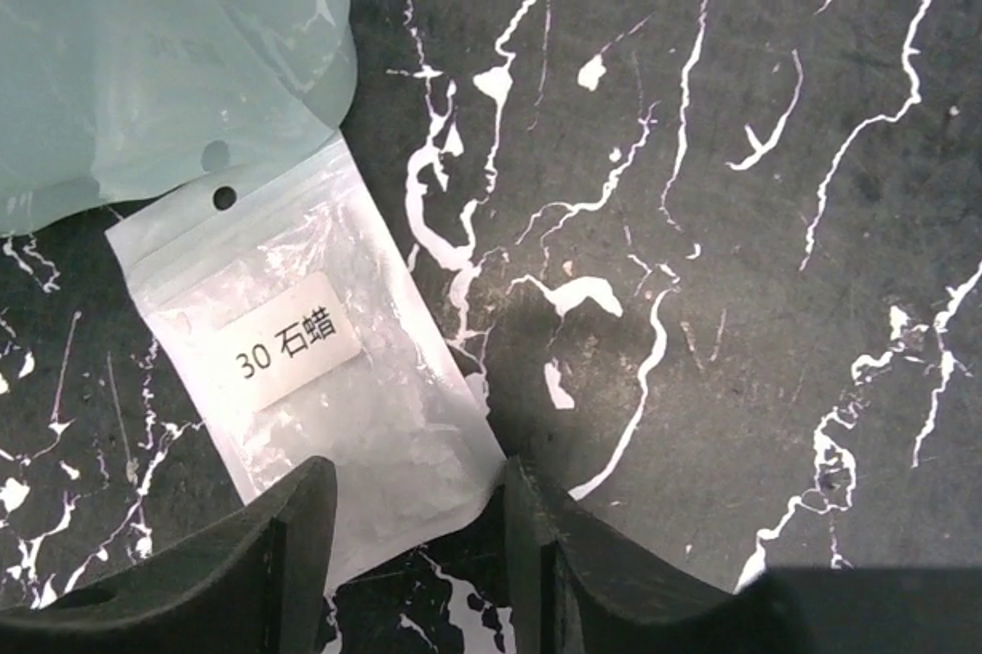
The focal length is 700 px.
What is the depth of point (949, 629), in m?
0.033
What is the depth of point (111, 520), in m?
0.161
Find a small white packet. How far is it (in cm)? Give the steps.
Location: (279, 303)
Edge pixels: (216, 176), (405, 548)
Size in the image = sqrt((405 - 216)^2 + (548 - 176)^2) = 417 px
Real size: about 9.2 cm
Depth = focal length * real size / size in the image = 700 * 9.2 / 417 = 15.4 cm
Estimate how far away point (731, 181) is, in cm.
14.8
